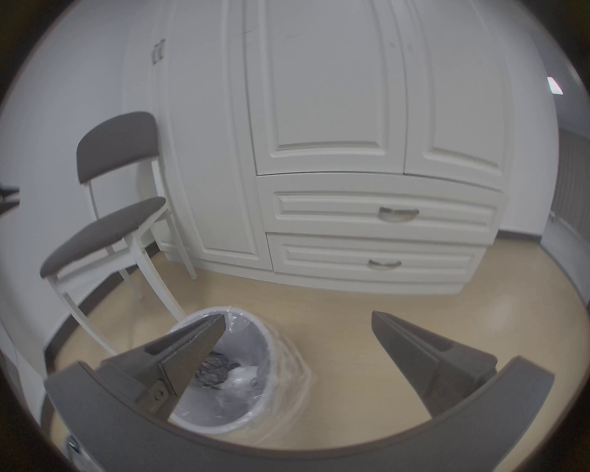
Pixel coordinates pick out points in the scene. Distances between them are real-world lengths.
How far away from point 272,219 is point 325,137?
0.911ft

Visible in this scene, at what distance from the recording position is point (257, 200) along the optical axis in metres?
0.48

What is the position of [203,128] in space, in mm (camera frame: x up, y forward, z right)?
(342, 401, -287)

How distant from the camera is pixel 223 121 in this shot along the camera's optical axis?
0.38m

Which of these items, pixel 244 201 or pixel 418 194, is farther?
pixel 244 201

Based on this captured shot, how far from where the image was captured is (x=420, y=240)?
0.40 metres

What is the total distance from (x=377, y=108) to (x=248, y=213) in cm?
47.4

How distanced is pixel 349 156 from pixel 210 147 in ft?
1.38

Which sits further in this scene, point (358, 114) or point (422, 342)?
point (358, 114)

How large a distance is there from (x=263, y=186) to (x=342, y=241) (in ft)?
0.95

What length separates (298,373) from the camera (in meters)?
0.20

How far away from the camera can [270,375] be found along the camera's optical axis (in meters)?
0.18

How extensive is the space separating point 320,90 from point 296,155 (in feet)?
0.57

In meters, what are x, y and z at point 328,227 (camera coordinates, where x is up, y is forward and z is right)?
(0.025, 0.459, 0.099)

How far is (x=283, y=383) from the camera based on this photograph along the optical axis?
0.18 meters

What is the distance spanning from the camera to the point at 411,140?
0.29 meters

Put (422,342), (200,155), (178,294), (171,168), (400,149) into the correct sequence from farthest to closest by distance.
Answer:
(178,294) → (171,168) → (200,155) → (400,149) → (422,342)

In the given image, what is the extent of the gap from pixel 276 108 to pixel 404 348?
0.48 m

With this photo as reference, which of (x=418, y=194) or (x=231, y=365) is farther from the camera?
(x=418, y=194)

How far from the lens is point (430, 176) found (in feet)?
1.04

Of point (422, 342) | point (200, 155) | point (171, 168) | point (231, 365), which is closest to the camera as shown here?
point (422, 342)

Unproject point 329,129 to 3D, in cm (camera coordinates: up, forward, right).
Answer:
(25.9, 33.8, 8.4)

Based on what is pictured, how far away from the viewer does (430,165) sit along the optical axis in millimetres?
306
